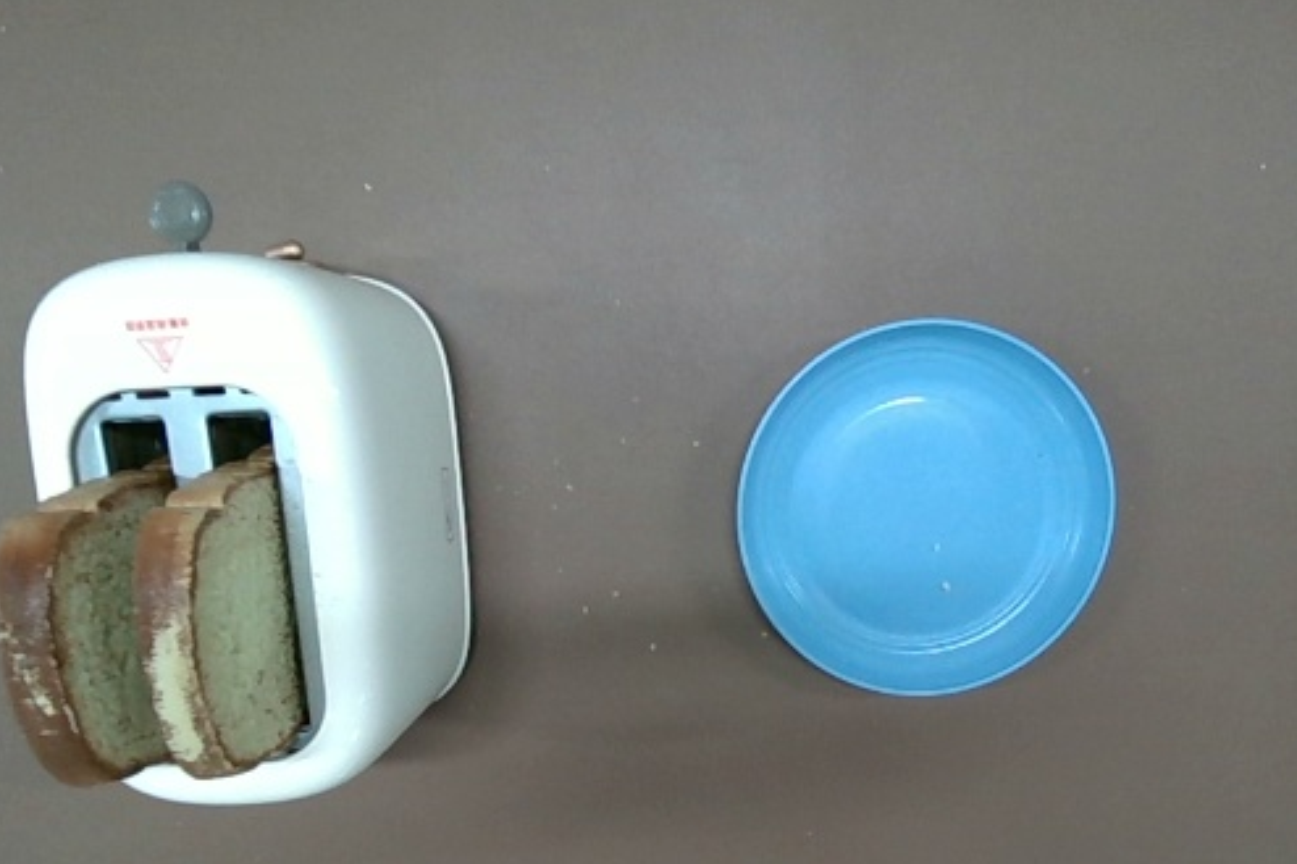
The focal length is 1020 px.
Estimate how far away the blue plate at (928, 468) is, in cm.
53.6
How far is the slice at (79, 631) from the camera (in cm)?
36.2
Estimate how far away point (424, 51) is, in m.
0.51
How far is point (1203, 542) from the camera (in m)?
0.56
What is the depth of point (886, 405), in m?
0.54
